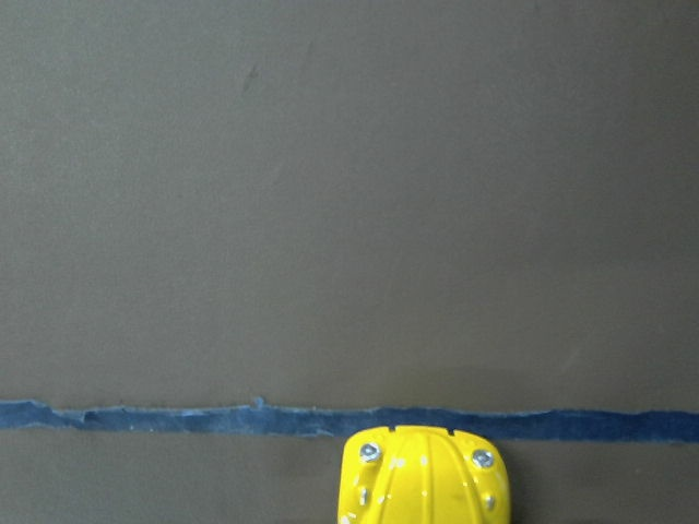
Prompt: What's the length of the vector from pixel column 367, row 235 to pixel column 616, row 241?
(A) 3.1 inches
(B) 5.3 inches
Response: A

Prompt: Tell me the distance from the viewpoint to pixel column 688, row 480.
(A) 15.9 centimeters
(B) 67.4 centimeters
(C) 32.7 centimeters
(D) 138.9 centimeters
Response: A

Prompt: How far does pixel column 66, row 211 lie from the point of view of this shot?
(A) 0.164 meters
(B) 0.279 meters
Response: A

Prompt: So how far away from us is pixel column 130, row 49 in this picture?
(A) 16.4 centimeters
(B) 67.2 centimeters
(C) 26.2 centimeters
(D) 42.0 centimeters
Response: A

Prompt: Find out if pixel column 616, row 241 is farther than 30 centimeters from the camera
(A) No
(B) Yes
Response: A

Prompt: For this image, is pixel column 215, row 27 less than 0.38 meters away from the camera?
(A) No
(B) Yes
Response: B

